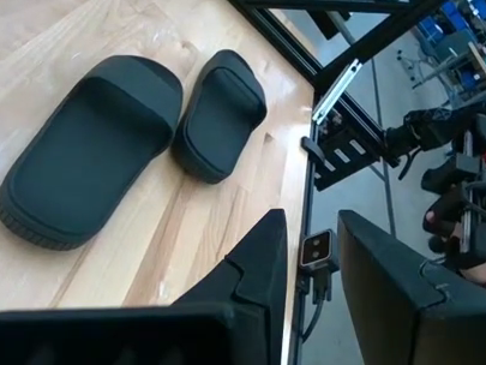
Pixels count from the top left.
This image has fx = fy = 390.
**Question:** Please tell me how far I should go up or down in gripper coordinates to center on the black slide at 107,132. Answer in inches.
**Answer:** Move the gripper 1.6 inches down.

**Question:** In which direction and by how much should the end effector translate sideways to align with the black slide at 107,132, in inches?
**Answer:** That's 6.1 inches left.

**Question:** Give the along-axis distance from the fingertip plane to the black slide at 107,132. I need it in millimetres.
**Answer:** That'd be 223 millimetres.

